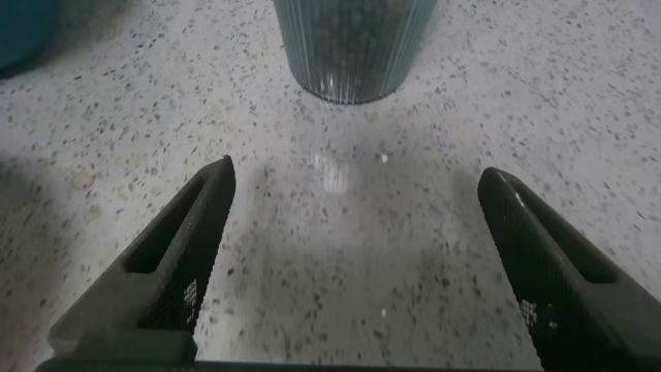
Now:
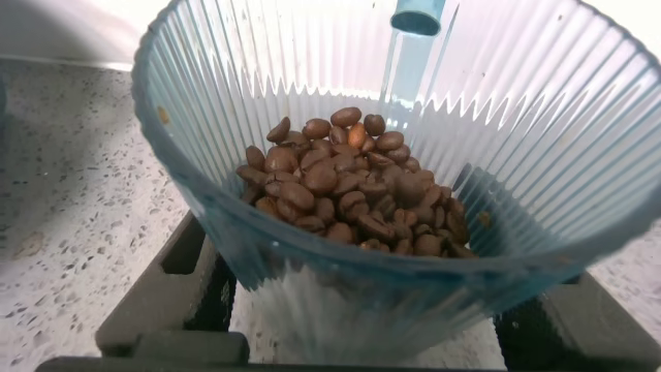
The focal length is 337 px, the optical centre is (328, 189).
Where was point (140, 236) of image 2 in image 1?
[190, 26]
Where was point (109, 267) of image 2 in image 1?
[169, 46]
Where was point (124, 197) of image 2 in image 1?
[172, 1]
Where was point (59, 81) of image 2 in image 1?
out of view
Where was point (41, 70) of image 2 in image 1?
out of view
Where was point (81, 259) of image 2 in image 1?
[147, 41]
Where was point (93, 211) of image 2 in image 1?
[149, 9]
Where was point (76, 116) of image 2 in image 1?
out of view
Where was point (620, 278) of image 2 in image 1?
[591, 58]
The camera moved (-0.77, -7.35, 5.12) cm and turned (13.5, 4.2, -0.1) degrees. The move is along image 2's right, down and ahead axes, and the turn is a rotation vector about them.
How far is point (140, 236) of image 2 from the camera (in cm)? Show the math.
Match in image 1: (190, 26)
Lens distortion: small
Without the rotation = (190, 26) rotated by (-13.5, -4.2, 0.1) degrees = (173, 112)
Parallax in y = 112 - 236 = -124 px
Pixels from centre = 112 - 189 = -77 px
Depth = (focal length * move down - pixels from centre * move ahead) / parallax = (337 * (-7.35) - (-77) * 5.12) / (-124) = (-2476.95 - (-394.24)) / (-124) = -2082.71 / (-124) = 16.8 cm
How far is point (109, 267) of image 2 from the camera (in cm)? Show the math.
Match in image 1: (169, 46)
Lens distortion: small
Without the rotation = (169, 46) rotated by (-13.5, -4.2, 0.1) degrees = (150, 129)
Parallax in y = 129 - 267 = -138 px
Pixels from centre = 129 - 189 = -60 px
Depth = (focal length * move down - pixels from centre * move ahead) / parallax = (337 * (-7.35) - (-60) * 5.12) / (-138) = (-2476.95 - (-307.2)) / (-138) = -2169.75 / (-138) = 15.7 cm
